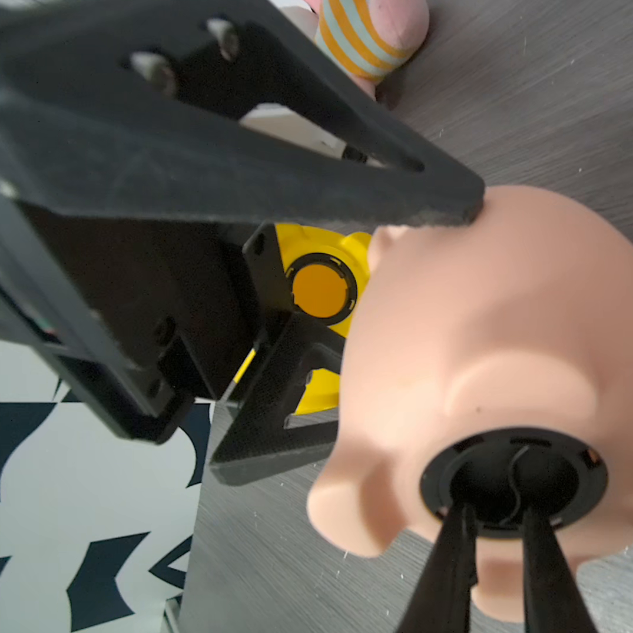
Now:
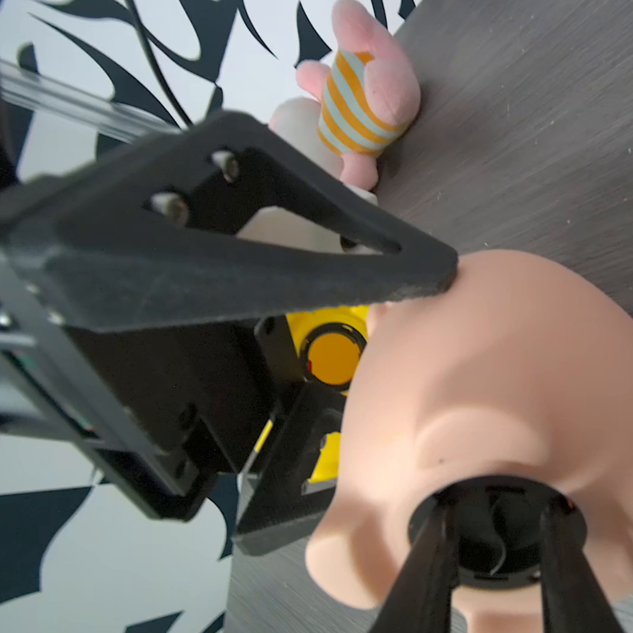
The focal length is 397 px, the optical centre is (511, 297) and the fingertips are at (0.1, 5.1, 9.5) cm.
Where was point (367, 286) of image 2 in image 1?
[385, 203]
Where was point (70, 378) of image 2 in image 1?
[27, 269]
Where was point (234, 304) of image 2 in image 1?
[229, 203]
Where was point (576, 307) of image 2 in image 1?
[609, 255]
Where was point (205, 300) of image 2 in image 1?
[195, 192]
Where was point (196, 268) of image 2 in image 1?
[186, 151]
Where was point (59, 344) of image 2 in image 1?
[11, 224]
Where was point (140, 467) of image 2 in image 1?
[109, 381]
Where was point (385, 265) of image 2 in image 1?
[407, 182]
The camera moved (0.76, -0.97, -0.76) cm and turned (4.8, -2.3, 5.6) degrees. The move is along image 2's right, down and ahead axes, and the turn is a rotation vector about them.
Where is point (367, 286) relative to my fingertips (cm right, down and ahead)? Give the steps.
Match in image 1: (385, 203)
Lens distortion: small, but non-square pixels can throw off triangulation
Depth by eye ≈ 9.3 cm
Right of the camera = (x − centre x) × depth / focal length = (367 − 511) × 9.3 / 397 = -3.4 cm
Down from the camera = (y − centre y) × depth / focal length = (286 − 297) × 9.3 / 397 = -0.3 cm
From the fingertips = (right, down, depth) − fingertips = (-3.4, -0.3, 9.3) − (0.1, 5.1, 9.5) = (-3.5, -5.4, -0.2) cm
If I closed now, would that point be between the fingertips? no
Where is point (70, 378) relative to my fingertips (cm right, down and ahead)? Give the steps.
Match in image 1: (27, 269)
Lens distortion: small, but non-square pixels can throw off triangulation
Depth by eye ≈ 8.7 cm
Right of the camera = (x − centre x) × depth / focal length = (70 − 511) × 8.7 / 397 = -9.7 cm
Down from the camera = (y − centre y) × depth / focal length = (378 − 297) × 8.7 / 397 = 1.8 cm
From the fingertips = (right, down, depth) − fingertips = (-9.7, 1.8, 8.7) − (0.1, 5.1, 9.5) = (-9.8, -3.3, -0.8) cm
If I closed now, would that point be between the fingertips? no
